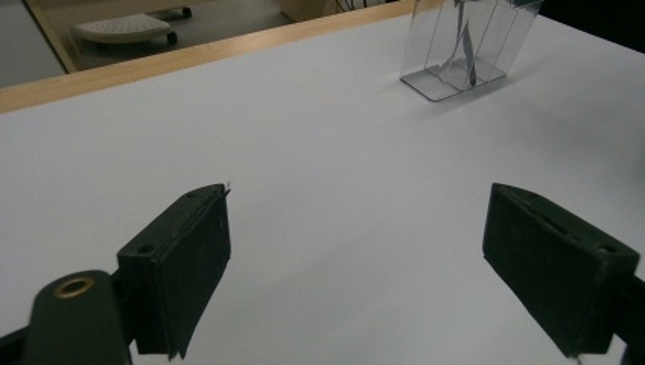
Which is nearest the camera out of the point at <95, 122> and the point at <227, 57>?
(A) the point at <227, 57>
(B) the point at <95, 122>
B
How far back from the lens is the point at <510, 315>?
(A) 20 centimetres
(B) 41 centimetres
A
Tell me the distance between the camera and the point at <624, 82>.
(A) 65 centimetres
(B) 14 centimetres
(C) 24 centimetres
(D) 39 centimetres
D
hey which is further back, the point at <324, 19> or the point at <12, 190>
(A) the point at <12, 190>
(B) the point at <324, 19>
B
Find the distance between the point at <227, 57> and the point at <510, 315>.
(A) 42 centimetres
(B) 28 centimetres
A
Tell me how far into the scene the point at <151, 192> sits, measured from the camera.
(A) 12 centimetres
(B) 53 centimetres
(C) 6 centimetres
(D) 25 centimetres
D
